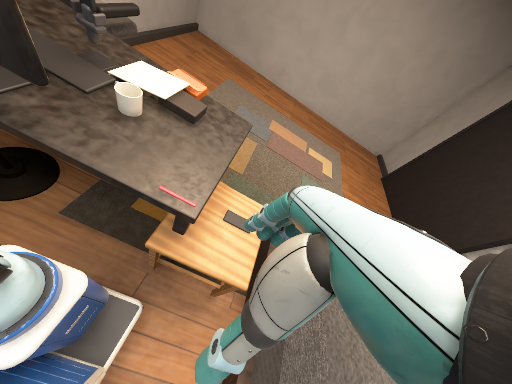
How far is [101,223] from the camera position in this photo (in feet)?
3.62

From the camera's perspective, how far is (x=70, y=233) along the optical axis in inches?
40.42

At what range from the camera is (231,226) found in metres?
0.93

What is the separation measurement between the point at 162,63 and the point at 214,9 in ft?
5.54

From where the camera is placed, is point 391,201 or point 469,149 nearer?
point 469,149

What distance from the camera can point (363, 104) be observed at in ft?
11.14

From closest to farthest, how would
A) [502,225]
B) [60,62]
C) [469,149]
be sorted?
[60,62] < [502,225] < [469,149]

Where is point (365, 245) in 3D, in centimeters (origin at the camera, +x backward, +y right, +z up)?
(-6.5, 4.0, -1.9)

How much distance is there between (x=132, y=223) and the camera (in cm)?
117.7

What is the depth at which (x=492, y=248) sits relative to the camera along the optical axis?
184.3 centimetres

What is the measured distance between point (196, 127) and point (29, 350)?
839 millimetres

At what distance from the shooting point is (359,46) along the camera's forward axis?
2.85 meters

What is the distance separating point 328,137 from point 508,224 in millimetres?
2379

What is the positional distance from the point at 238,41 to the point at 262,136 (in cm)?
218.9

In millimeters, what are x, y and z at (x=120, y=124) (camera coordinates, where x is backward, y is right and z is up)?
(-681, -514, 256)

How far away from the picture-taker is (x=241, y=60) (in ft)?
11.22

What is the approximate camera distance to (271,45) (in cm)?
313.9

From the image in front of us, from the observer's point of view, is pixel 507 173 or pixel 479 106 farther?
pixel 479 106

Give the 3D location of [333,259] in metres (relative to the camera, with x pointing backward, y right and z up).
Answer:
(-0.073, 0.032, -0.027)

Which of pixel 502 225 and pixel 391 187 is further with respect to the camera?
pixel 391 187

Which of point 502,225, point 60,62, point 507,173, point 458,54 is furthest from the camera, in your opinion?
point 458,54

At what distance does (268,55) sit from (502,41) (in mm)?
3257

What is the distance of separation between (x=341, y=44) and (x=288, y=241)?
392.9 cm
